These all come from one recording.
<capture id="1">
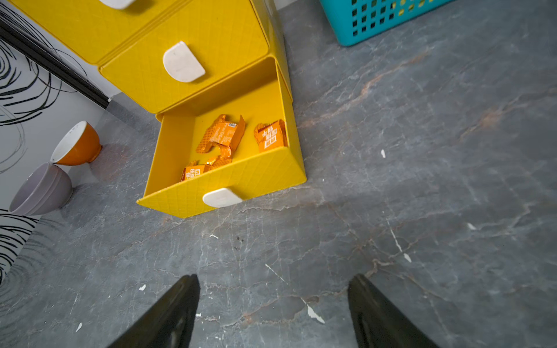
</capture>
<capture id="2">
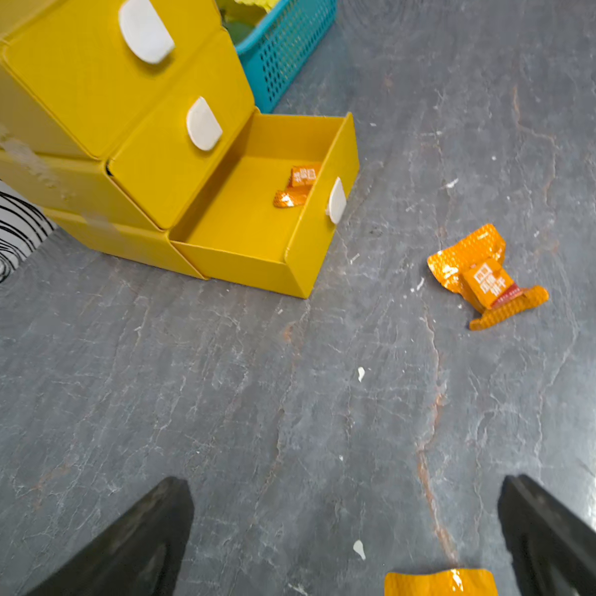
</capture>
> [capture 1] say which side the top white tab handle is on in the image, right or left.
left
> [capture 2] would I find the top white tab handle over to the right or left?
left
